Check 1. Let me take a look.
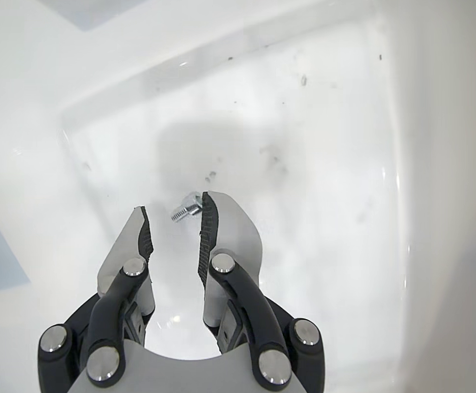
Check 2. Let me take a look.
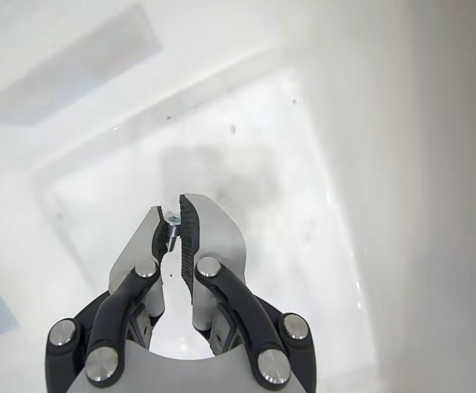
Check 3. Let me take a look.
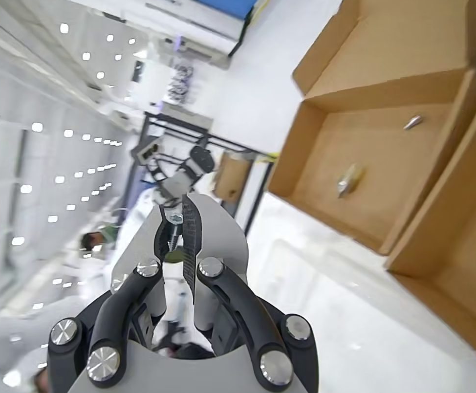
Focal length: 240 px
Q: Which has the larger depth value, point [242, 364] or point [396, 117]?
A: point [396, 117]
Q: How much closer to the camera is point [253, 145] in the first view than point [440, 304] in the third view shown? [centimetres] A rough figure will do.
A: 14
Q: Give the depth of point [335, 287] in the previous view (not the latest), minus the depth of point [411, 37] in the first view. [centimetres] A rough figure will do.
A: 6
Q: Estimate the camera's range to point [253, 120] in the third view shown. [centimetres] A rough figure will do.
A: 289
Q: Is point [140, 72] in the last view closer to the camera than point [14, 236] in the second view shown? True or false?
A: False
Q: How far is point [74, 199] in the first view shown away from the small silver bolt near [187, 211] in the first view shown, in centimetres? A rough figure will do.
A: 7
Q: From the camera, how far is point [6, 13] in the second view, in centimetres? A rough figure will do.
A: 11
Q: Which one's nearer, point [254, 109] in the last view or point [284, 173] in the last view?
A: point [284, 173] in the last view
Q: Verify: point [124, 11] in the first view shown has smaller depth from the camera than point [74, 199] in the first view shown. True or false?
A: True
